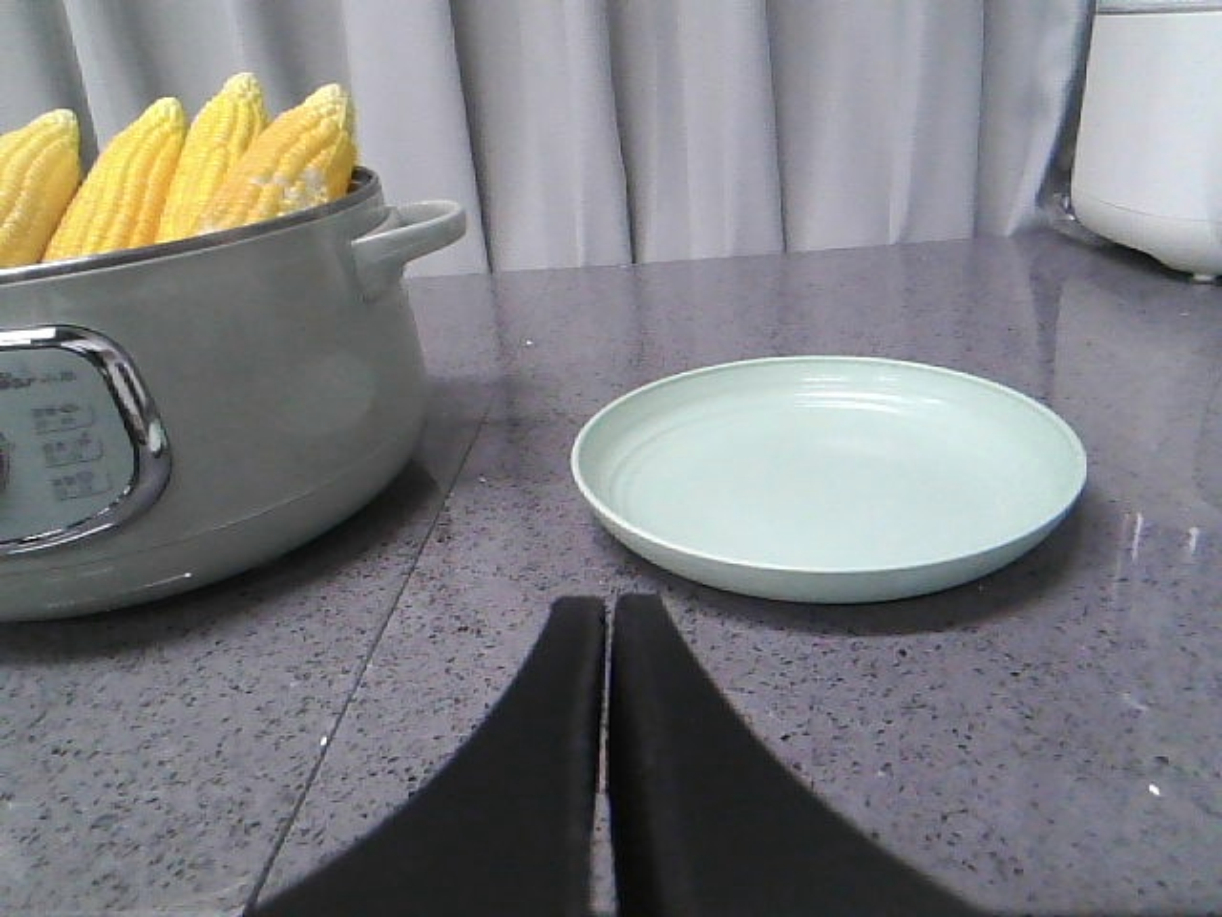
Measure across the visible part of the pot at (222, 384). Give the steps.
Actual size ~ 12.0 cm
Endpoints: (182, 241), (273, 559)
Size in pixels = sqrt((273 - 182)**2 + (559 - 241)**2) = 331 px
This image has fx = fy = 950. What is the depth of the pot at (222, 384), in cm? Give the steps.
Distance from the camera = focal length * actual size / size in pixels = 950 * 12.0 / 331 = 34.4 cm
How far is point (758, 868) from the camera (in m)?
0.06
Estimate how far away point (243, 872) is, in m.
0.24
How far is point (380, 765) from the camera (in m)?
0.28
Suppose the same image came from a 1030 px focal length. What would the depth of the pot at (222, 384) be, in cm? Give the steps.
Distance from the camera = focal length * actual size / size in pixels = 1030 * 12.0 / 331 = 37.3 cm
